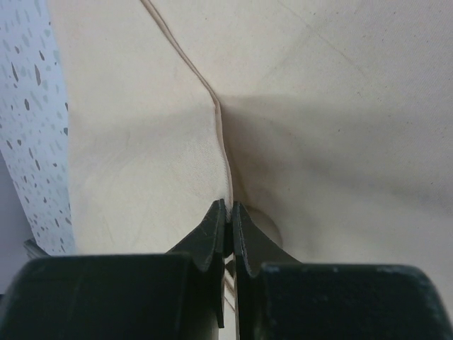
the cloth at pixel [333, 90] distance to camera (mm) = 151
the cloth at pixel [333, 90] left or right of hand = right
